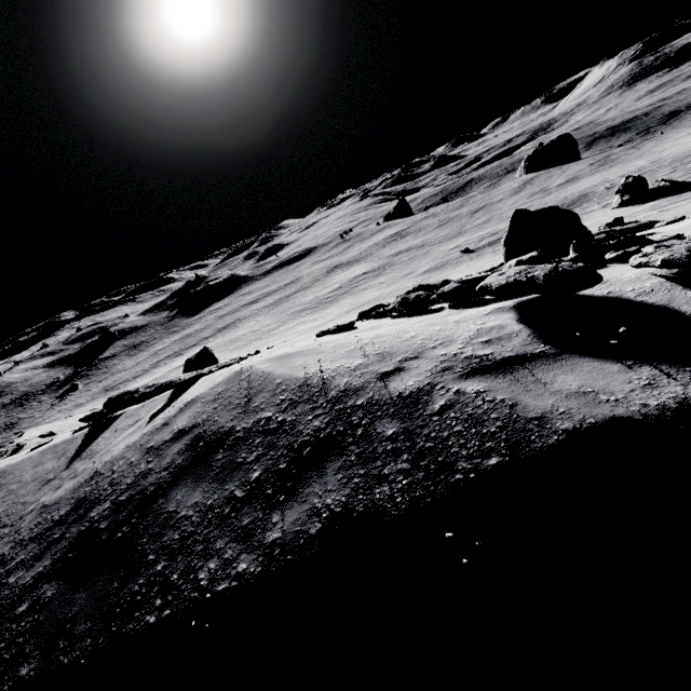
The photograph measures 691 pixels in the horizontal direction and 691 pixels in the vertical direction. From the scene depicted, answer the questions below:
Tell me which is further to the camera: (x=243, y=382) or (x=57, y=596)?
(x=243, y=382)

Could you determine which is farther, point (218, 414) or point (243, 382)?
point (243, 382)

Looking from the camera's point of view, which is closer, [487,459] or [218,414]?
[487,459]

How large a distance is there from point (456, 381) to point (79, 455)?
32.8ft

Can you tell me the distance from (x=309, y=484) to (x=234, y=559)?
38.3 inches

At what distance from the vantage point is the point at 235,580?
125 inches

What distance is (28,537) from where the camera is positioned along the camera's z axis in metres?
6.01

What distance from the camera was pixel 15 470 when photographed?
1014 centimetres

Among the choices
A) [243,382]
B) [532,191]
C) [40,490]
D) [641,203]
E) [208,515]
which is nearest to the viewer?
[208,515]

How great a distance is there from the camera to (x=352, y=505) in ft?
10.4

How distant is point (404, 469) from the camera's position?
319cm

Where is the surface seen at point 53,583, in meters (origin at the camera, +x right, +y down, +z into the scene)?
(-3.81, 3.11, 4.51)

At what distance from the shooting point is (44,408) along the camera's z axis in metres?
74.9

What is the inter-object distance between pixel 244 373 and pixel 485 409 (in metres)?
4.72

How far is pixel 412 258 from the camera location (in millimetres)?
53469

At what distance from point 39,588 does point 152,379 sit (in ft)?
176

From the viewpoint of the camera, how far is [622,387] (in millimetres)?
2887

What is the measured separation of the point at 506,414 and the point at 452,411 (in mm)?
504

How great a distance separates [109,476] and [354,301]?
37014 millimetres

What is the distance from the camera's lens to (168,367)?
57.4m

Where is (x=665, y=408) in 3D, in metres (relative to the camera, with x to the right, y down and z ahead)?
(2.37, 0.47, 2.56)

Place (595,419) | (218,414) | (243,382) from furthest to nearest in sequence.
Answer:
(243,382), (218,414), (595,419)

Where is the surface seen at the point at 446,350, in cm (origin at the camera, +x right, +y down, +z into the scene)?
(136, 7, 466)
